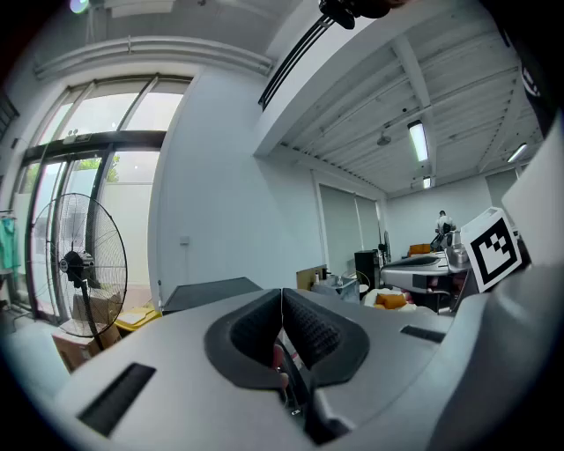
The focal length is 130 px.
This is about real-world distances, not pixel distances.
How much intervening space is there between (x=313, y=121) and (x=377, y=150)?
149.6 cm

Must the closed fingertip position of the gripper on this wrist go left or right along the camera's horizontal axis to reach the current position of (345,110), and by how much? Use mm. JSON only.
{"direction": "right", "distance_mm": 836}

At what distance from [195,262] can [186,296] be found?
23.67 inches

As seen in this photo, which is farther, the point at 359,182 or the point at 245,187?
the point at 359,182

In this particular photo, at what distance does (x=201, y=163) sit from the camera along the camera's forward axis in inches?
56.38

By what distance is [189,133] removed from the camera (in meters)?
1.381

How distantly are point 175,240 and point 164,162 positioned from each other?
0.936 m

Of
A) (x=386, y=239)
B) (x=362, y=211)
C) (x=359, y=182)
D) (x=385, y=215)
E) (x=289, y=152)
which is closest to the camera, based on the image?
(x=289, y=152)

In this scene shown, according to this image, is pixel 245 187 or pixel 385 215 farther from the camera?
pixel 385 215

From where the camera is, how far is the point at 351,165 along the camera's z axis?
8.708ft

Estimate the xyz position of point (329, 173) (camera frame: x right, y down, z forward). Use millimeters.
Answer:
(991, -1012, 2584)

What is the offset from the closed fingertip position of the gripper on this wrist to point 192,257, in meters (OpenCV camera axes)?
(-0.949, 0.319, 1.129)

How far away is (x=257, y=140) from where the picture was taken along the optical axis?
1.714 m

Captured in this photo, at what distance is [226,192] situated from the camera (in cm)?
154.8

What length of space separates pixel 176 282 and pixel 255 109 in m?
2.929

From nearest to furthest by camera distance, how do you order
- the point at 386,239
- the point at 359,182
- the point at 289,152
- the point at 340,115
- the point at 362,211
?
the point at 340,115
the point at 289,152
the point at 386,239
the point at 359,182
the point at 362,211

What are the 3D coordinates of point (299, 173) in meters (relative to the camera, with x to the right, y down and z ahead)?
(0.316, -0.881, 2.265)

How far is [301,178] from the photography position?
7.476 ft

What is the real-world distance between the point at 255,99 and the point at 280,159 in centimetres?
147.5

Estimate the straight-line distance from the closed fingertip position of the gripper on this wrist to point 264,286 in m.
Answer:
1.693

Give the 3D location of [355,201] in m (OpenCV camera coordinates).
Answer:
(2.088, -0.604, 3.442)

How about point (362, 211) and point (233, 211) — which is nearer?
point (233, 211)

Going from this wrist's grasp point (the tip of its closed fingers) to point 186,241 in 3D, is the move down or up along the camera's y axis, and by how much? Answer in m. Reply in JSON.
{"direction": "down", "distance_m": 0.150}

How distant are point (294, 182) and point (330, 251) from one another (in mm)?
1475

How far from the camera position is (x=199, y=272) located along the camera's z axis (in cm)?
124.7

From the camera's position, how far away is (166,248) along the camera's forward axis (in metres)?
1.107

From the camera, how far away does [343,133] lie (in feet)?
5.724
